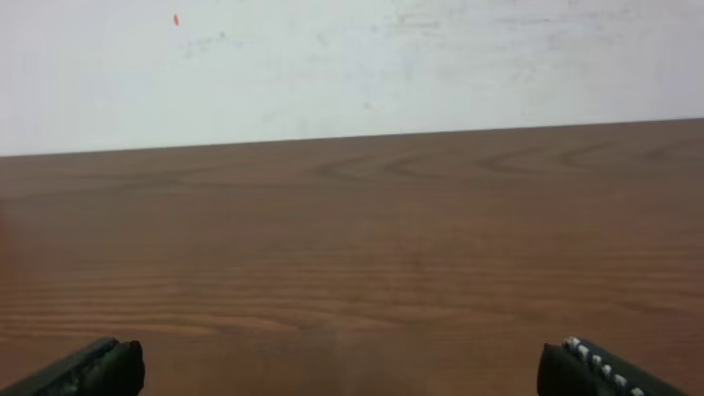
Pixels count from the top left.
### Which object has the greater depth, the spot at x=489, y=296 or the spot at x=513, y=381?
The spot at x=489, y=296 is the farther one.

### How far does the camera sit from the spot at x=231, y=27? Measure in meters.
0.549 m.

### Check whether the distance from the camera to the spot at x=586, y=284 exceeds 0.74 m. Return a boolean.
False

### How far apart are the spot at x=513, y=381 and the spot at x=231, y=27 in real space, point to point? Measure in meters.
Somewhere around 0.495 m.

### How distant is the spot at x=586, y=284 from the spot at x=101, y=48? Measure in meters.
Just about 0.607 m.

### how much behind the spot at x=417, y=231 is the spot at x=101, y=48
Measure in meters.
by 0.137 m

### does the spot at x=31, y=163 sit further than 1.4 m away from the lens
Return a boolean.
False

